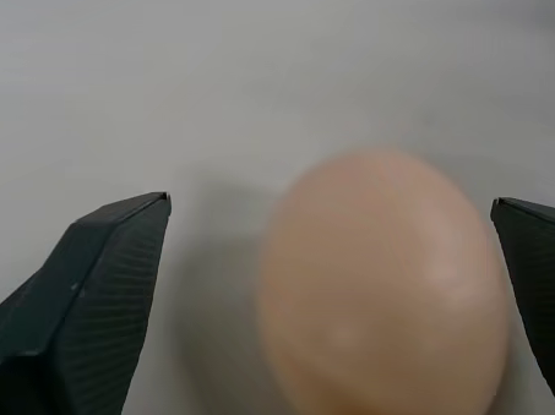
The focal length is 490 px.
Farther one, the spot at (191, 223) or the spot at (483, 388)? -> spot at (191, 223)
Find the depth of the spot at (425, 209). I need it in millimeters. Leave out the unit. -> 86
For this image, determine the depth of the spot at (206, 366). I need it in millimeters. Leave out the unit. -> 92
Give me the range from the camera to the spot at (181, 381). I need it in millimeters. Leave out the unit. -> 91
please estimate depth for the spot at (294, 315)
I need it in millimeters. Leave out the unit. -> 78
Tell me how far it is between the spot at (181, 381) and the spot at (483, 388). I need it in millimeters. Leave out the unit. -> 53
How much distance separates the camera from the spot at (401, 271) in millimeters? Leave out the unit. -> 76
